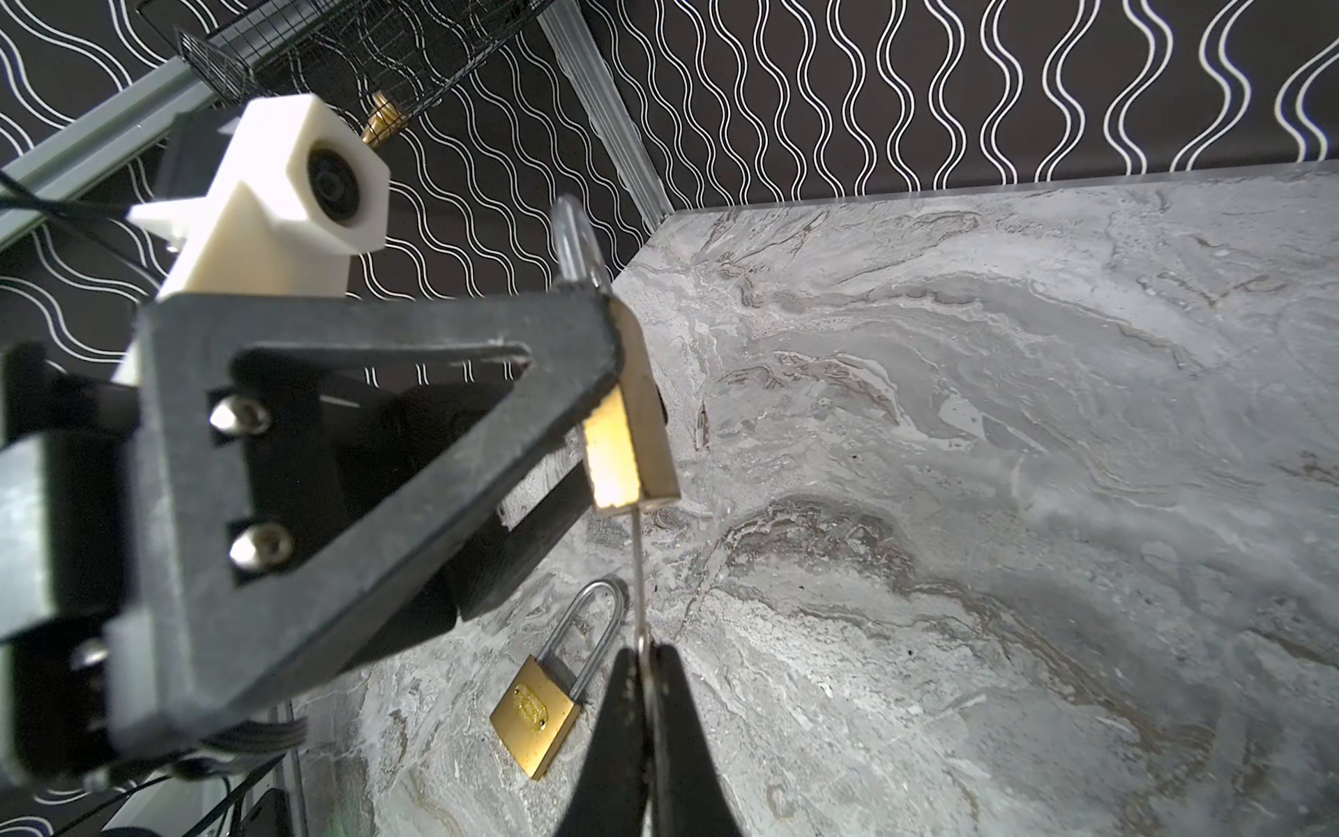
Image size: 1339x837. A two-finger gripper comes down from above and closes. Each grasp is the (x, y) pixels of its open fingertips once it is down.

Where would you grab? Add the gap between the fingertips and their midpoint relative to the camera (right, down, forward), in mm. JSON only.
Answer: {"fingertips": [[538, 797], [543, 642]], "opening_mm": 88, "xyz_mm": [-71, 193, 316]}

